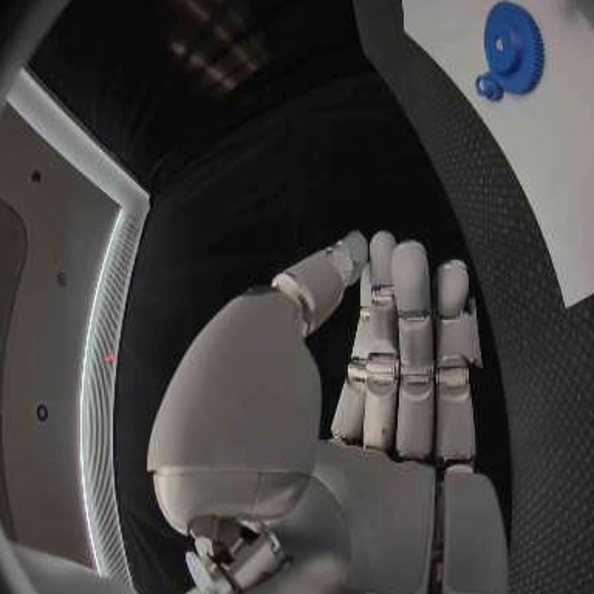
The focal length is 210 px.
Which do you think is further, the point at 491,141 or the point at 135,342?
the point at 135,342

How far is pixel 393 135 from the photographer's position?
30.17 inches

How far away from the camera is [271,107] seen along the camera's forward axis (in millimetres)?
1177

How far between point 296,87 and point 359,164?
2.444 feet

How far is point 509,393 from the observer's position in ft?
0.55

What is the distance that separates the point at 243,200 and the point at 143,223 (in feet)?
3.46

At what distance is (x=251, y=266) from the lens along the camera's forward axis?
829mm

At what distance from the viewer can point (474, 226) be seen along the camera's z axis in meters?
0.21

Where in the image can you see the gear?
(511, 48)

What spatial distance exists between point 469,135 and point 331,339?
499mm

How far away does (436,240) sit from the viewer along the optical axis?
509 mm

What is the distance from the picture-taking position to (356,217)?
0.71 m

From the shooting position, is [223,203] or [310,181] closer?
[310,181]

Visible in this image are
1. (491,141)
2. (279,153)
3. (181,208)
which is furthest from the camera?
(181,208)

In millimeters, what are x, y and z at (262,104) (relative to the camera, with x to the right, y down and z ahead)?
(-247, -991, 1169)

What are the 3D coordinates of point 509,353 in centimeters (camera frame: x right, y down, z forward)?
(25.4, 4.8, 16.7)

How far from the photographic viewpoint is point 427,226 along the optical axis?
0.54 meters

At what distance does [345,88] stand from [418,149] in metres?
0.61
